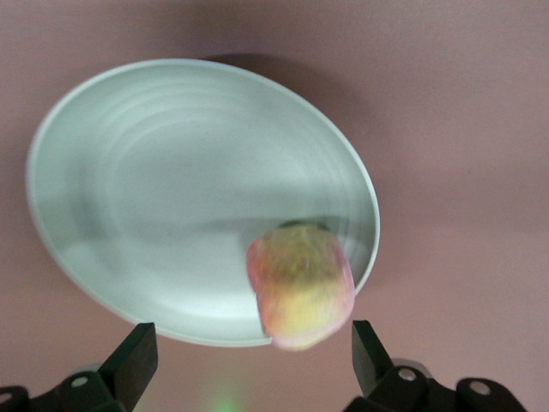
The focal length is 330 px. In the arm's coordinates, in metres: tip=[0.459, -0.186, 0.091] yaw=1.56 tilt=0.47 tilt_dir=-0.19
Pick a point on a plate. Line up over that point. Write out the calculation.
Plate: at (154, 189)
Going straight down, the gripper lands at: (264, 264)
Offset right in the picture ≈ -0.078 m
Offset up in the picture ≈ 0.027 m
Picture right, in the arm's axes = (cos(yaw), sin(yaw)) = (cos(1.56), sin(1.56)) = (0.011, 1.000)
Picture up, in the arm's axes = (-sin(yaw), cos(yaw)) = (-1.000, 0.011)
Move = offset right · picture right + offset up · picture up = -0.078 · (0.011, 1.000) + 0.027 · (-1.000, 0.011) = (-0.028, -0.078) m
Goal = tip + move = (0.459, -0.186) + (-0.028, -0.078) = (0.431, -0.264) m
Distance to move = √((-0.028)² + (-0.078)²) = 0.083 m
Lined up to begin with (within 0.02 m)? 0.083 ≥ 0.02, so no
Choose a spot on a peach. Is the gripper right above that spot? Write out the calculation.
Peach: at (299, 283)
Going straight down, the gripper lands at: (264, 264)
Offset right in the picture ≈ 0.022 m
Offset up in the picture ≈ -0.001 m
Picture right, in the arm's axes = (cos(yaw), sin(yaw)) = (cos(1.56), sin(1.56)) = (0.011, 1.000)
Picture up, in the arm's axes = (-sin(yaw), cos(yaw)) = (-1.000, 0.011)
Move = offset right · picture right + offset up · picture up = 0.022 · (0.011, 1.000) + (-0.001) · (-1.000, 0.011) = (0.001, 0.022) m
Goal = tip + move = (0.459, -0.186) + (0.001, 0.022) = (0.460, -0.164) m
Distance to move = √(0.001² + 0.022²) = 0.022 m
Lined up (within 0.02 m)? 0.022 ≥ 0.02, so no
